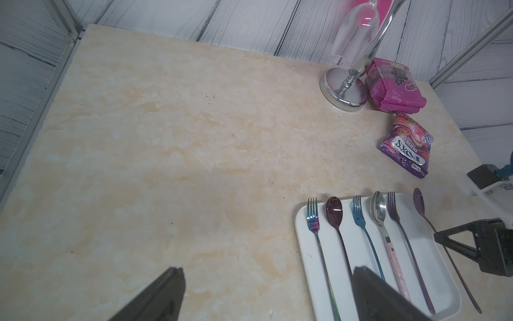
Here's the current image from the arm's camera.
In the plane at right angles to the fingers, the tool must move to align with the white tray at pixel <442, 289> by 339mm to the right and 253mm down.
The sideways correction needed to align the end effector with the dark purple spoon at pixel <334, 204> is 138mm to the right.
